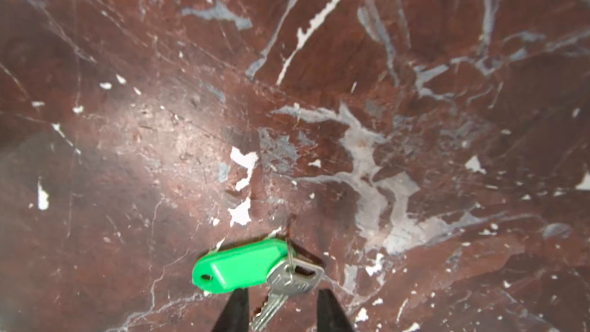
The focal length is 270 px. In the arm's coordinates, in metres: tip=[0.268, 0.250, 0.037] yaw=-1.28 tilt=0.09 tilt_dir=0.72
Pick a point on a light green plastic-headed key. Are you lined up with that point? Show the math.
Light green plastic-headed key: at (233, 268)
Spot straight below the gripper: (278, 243)
Error right in the picture ~ -0.020 m
Error up in the picture ~ -0.014 m
Picture right, in the arm's axes = (cos(yaw), sin(yaw)) = (cos(-1.28), sin(-1.28)) = (0.287, -0.958)
Picture up, in the arm's axes = (-sin(yaw), cos(yaw)) = (0.958, 0.287)
Move = error right * picture right + error up * picture up = -0.020 * (0.287, -0.958) + (-0.014) * (0.958, 0.287) = (-0.019, 0.015) m
New position = tip + move = (0.268, 0.250) + (-0.019, 0.015) = (0.249, 0.265) m
Distance to move = sqrt((-0.019)**2 + 0.015**2) = 0.024 m
Lined up (within 0.02 m)? 0.024 >= 0.02, so no
